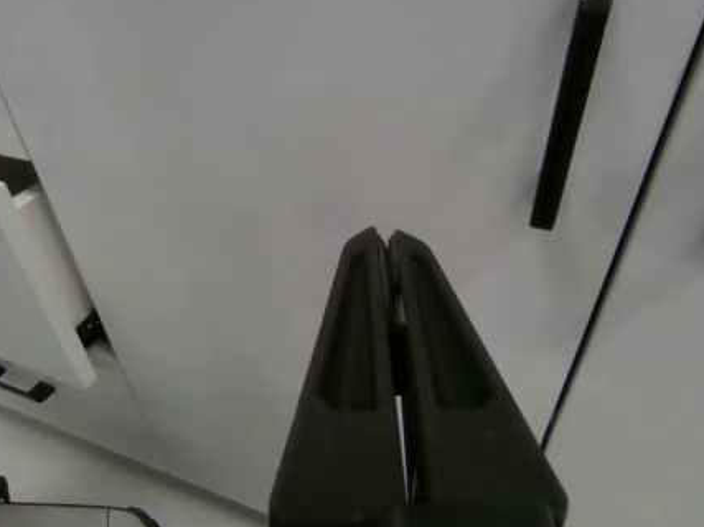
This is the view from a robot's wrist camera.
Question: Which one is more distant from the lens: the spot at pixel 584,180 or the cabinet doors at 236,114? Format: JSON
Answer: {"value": "cabinet doors at 236,114"}

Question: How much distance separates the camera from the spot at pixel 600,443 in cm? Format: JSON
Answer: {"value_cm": 34.6}

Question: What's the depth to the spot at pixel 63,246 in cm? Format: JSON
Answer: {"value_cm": 43.7}

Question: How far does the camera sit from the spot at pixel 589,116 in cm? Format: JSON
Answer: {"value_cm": 22.9}

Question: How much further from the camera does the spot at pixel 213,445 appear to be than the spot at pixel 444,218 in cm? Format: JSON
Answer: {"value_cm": 27.7}

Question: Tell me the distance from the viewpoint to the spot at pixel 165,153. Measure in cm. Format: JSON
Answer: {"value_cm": 33.4}

